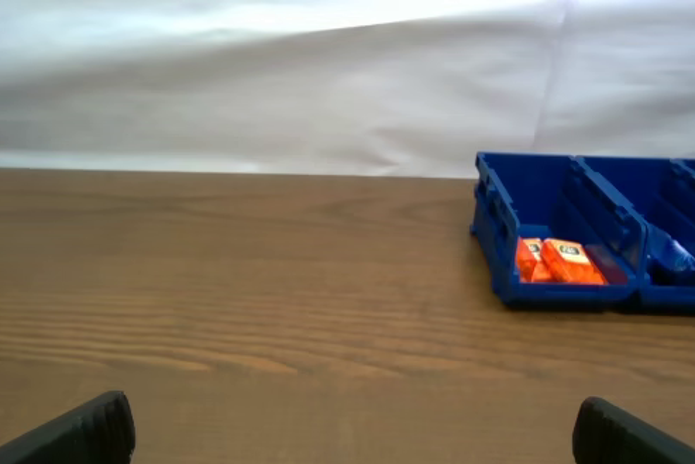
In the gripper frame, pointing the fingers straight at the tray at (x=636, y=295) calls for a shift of 21.4 cm right and 11.3 cm down.
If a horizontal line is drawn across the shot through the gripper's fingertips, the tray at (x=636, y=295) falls above it.
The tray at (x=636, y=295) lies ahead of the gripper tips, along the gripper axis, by 24.8 cm.
